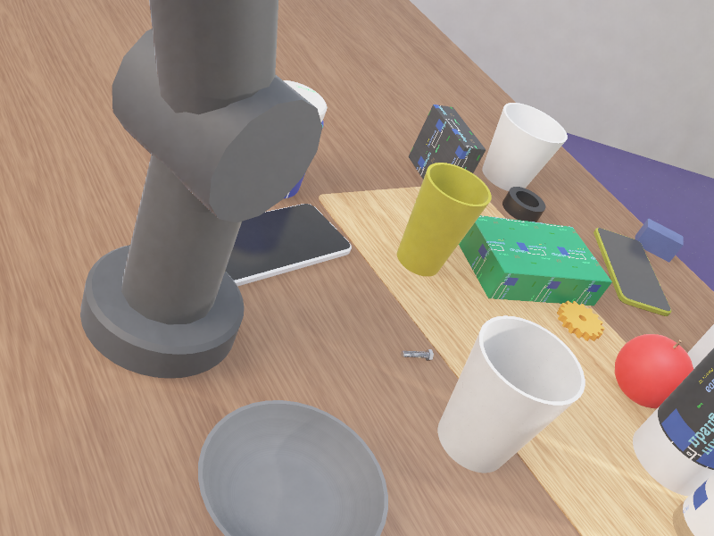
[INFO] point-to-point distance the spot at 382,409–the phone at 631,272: 453 mm
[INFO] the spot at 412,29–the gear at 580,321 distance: 708 mm
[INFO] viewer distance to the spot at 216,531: 497 mm
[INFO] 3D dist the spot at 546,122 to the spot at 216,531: 710 mm
